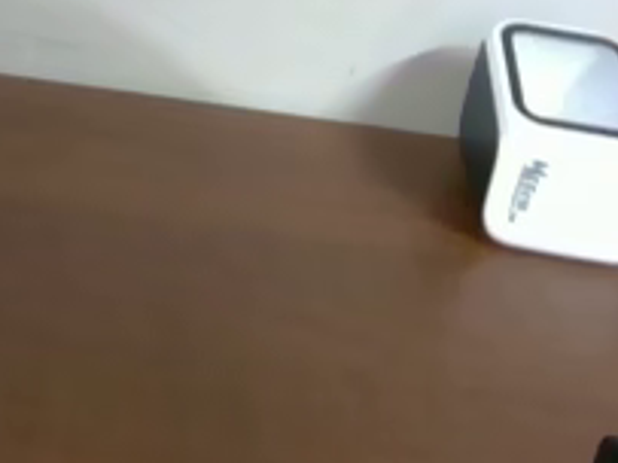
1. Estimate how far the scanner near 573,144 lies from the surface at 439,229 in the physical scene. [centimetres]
8.0cm
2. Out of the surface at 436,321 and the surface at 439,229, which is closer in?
the surface at 436,321
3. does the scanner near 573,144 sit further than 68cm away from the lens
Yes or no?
no
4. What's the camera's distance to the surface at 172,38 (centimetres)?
61.6cm
